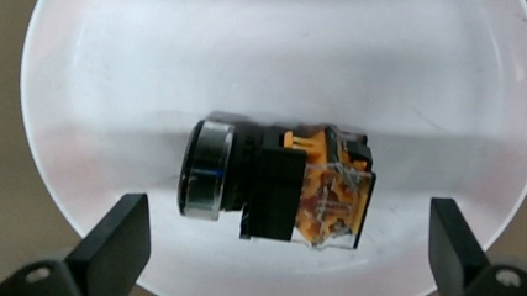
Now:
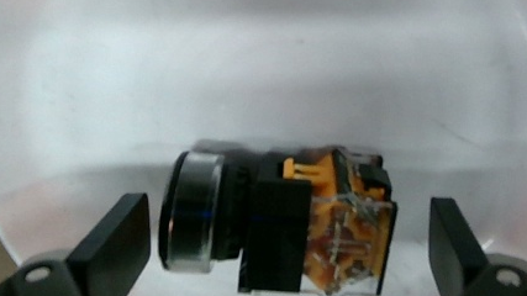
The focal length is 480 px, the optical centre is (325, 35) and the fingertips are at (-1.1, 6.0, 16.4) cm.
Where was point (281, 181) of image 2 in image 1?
[281, 150]
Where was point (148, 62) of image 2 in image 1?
[175, 43]
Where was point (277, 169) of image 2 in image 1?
[278, 140]
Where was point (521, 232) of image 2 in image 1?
[478, 209]
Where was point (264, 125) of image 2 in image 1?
[269, 101]
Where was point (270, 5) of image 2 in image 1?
[282, 3]
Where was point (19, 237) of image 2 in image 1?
[56, 179]
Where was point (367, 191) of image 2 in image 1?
[352, 163]
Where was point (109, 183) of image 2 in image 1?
[133, 142]
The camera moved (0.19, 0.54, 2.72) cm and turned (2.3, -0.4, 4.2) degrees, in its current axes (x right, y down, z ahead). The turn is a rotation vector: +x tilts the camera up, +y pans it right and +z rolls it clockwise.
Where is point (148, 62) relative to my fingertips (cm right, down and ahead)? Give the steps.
In image 1: (175, 43)
Lens distortion: small
With the camera's turn undone = (175, 43) rotated by (-2.3, 0.4, -4.2) degrees = (180, 73)
Disparity in x = 180 - 148 = 32 px
Pixels from centre = 180 - 325 = -145 px
Depth = (focal length × move right - pixels from centre × move ahead) / disparity = (480 × 0.19 - (-145) × 2.72) / 32 = (91.2 - (-394.4)) / 32 = 485.6 / 32 = 15.2 cm
Right of the camera = (x - centre x) × depth / focal length = (148 - 325) × 15.2 / 480 = -5.6 cm
Down from the camera = (y - centre y) × depth / focal length = (62 - 35) × 15.2 / 480 = 0.9 cm
From the fingertips = (right, down, depth) - fingertips = (-5.6, 0.9, 15.2) - (-1.1, 6.0, 16.4) = (-4.5, -5.1, -1.2) cm
Would closing now pinch that exact spot? no
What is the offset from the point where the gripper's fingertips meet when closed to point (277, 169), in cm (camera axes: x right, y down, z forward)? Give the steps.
In image 1: (278, 140)
Lens distortion: small
With the camera's turn undone = (278, 140) rotated by (-2.3, 0.4, -4.2) degrees = (290, 163)
Disparity in x = 290 - 277 = 13 px
Pixels from centre = 290 - 325 = -35 px
Depth = (focal length × move right - pixels from centre × move ahead) / disparity = (480 × 0.19 - (-35) × 2.72) / 13 = (91.2 - (-95.2)) / 13 = 186.4 / 13 = 14.3 cm
Right of the camera = (x - centre x) × depth / focal length = (277 - 325) × 14.3 / 480 = -1.4 cm
Down from the camera = (y - centre y) × depth / focal length = (169 - 35) × 14.3 / 480 = 4.0 cm
From the fingertips = (right, down, depth) - fingertips = (-1.4, 4.0, 14.3) - (-1.1, 6.0, 16.4) = (-0.3, -2.0, -2.1) cm
Would closing now pinch that exact spot? no
